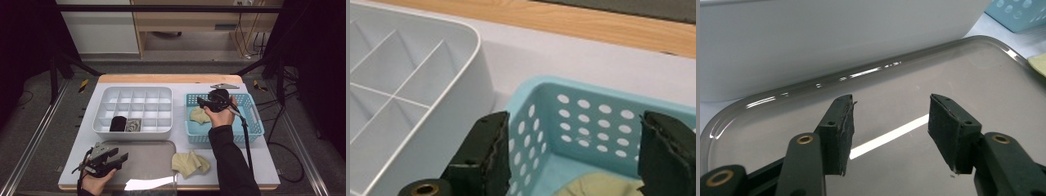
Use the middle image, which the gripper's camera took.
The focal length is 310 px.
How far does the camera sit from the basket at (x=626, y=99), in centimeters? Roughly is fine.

19 cm.

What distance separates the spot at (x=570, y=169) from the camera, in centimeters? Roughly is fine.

25 cm.

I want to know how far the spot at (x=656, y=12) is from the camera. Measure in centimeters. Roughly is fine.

133 cm.

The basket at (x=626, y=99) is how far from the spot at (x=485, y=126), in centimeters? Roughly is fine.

12 cm.

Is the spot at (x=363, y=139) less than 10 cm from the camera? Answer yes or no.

No.

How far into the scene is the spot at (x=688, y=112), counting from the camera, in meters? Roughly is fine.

0.18 m.

